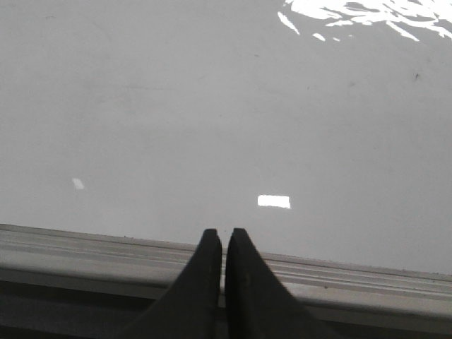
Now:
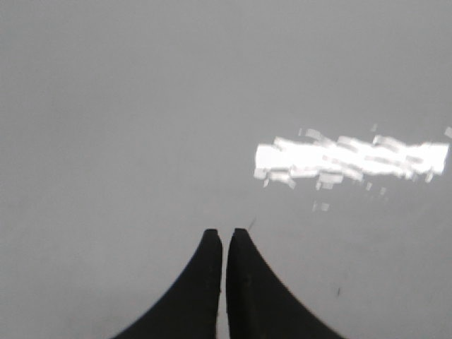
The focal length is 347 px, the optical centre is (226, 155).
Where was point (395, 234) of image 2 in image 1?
out of view
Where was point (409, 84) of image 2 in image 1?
out of view
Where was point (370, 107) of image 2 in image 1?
out of view
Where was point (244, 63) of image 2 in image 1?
out of view
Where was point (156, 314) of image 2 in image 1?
on the gripper
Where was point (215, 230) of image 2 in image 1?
on the gripper
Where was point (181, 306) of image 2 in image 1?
on the gripper
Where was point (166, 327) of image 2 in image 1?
on the gripper
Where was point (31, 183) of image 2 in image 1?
out of view
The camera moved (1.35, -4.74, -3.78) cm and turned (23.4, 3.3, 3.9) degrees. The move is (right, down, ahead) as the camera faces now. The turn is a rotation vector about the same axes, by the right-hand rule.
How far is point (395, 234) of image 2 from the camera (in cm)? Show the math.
Same point in image 1: out of view, so can't triangulate
Estimated depth ≈ 21.0 cm
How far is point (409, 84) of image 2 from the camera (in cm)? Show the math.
Same point in image 1: out of view, so can't triangulate
Estimated depth ≈ 25.9 cm
